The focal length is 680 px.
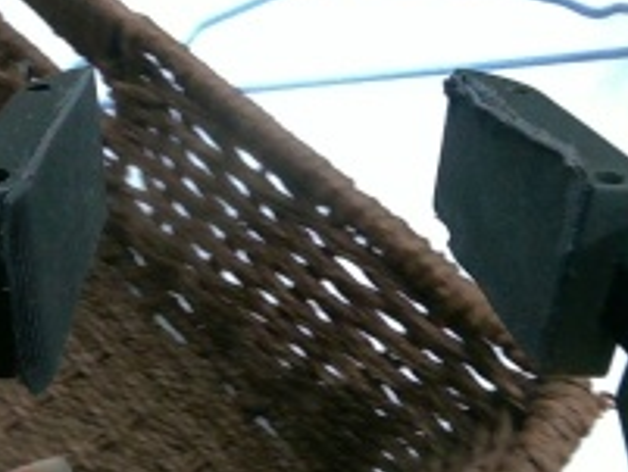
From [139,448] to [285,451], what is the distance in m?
0.051

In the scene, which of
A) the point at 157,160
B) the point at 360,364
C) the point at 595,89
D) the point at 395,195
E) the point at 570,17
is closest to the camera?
the point at 360,364

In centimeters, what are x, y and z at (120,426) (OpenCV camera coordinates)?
(-6.6, 6.5, 23.0)

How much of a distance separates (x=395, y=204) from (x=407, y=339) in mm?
154

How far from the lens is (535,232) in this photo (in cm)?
9.2

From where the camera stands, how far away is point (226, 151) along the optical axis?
0.184 m

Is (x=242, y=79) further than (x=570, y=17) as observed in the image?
No

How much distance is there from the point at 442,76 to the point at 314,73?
0.242 feet

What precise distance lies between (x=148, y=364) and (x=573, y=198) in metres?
0.191

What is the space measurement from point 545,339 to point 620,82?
1.199 ft

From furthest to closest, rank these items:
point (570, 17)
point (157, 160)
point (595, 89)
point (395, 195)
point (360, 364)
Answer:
point (570, 17) > point (595, 89) > point (395, 195) > point (157, 160) > point (360, 364)

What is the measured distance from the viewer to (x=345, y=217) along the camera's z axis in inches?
6.49

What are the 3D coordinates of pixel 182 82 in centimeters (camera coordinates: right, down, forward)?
(-3.6, -4.2, 18.2)

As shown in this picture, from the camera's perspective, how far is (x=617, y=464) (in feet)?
0.904

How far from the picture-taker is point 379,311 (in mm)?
175

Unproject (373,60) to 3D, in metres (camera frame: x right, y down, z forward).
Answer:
(0.032, -0.096, 0.373)

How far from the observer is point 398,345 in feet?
0.572

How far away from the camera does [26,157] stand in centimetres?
8.0

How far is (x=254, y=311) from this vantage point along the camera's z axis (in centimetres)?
21.0

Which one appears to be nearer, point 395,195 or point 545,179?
point 545,179

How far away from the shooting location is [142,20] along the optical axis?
187 millimetres

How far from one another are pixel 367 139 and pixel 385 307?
0.586ft

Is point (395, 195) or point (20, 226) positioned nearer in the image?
point (20, 226)
